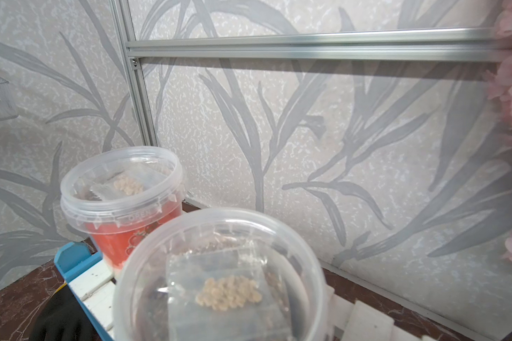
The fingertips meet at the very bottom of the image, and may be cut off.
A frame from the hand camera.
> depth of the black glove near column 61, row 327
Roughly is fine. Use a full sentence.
The depth at the black glove near column 61, row 327 is 41 centimeters.
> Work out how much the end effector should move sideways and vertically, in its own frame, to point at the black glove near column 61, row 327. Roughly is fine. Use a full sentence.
The sideways and vertical offset from the gripper's axis to the black glove near column 61, row 327 is 28 centimeters to the left and 27 centimeters down.
